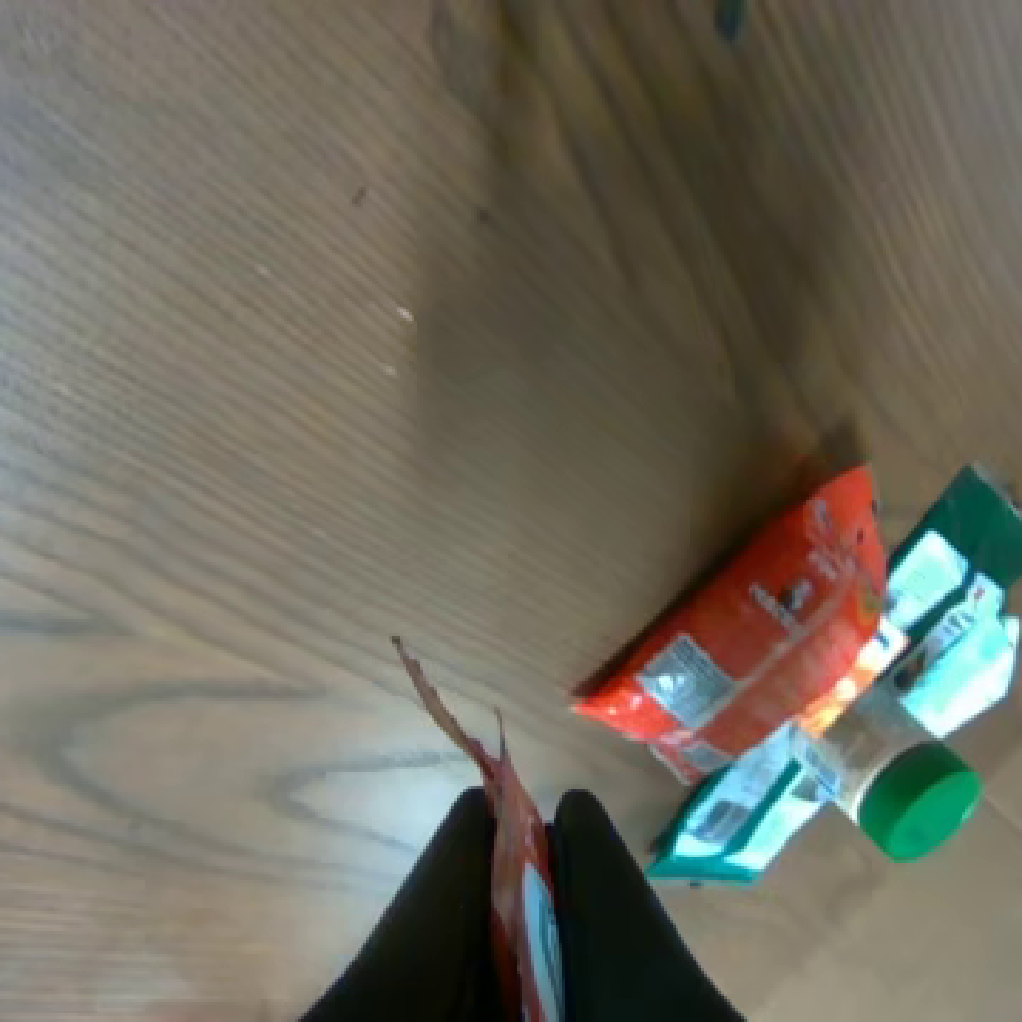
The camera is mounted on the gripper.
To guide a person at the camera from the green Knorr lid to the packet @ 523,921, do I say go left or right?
Left.
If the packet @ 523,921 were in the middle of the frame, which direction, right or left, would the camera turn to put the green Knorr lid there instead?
Right.
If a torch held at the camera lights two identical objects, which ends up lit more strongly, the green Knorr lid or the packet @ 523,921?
The packet.
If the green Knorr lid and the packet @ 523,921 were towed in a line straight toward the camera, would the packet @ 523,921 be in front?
Yes.
